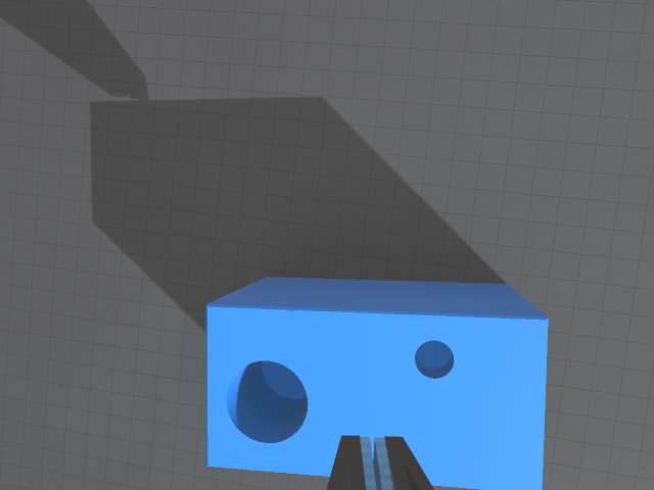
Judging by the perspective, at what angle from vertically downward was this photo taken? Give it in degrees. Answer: 10
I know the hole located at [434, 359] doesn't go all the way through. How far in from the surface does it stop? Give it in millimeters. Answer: 7
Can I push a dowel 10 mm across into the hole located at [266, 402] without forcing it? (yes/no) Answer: Yes
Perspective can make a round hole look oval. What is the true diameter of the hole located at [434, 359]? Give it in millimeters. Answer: 8
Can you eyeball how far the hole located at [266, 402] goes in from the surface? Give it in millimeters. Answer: 30
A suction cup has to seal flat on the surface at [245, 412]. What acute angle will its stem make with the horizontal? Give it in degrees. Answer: 0
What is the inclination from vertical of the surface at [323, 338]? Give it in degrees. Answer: 90
